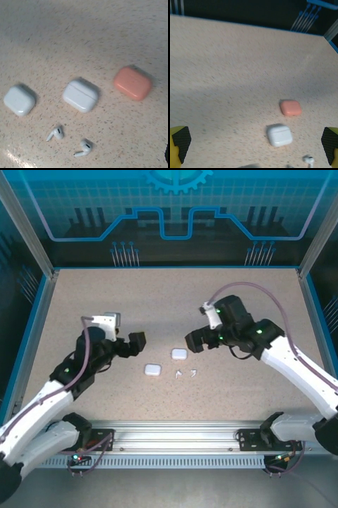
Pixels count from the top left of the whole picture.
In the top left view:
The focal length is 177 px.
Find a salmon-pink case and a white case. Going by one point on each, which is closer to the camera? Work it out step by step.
Salmon-pink case: pixel (133, 83), depth ≈ 28.7 cm
White case: pixel (20, 100), depth ≈ 32.3 cm
Comparison: 28.7 < 32.3
Closer: salmon-pink case
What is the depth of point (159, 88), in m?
0.296
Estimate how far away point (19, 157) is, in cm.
31.5
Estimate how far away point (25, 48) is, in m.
0.373
